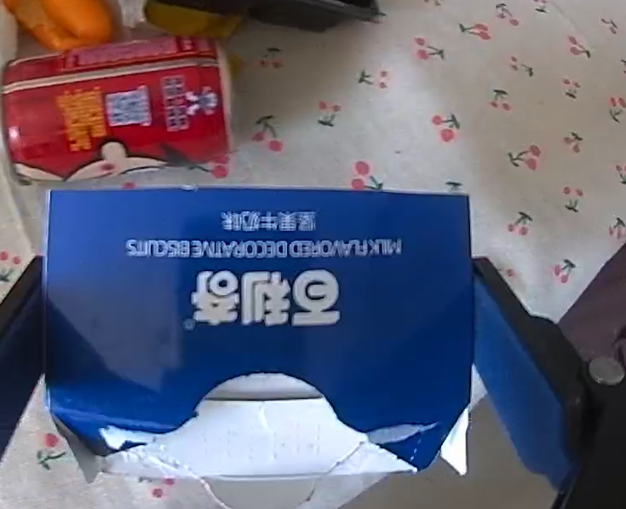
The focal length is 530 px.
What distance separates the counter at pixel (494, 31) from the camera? ~24.7 centimetres
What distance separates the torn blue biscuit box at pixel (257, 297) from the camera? ~9.7 centimetres
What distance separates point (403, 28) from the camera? ~23.7 centimetres
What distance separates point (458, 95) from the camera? ~23.0 centimetres
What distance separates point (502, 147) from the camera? ~22.4 centimetres
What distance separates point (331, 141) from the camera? ~22.3 centimetres
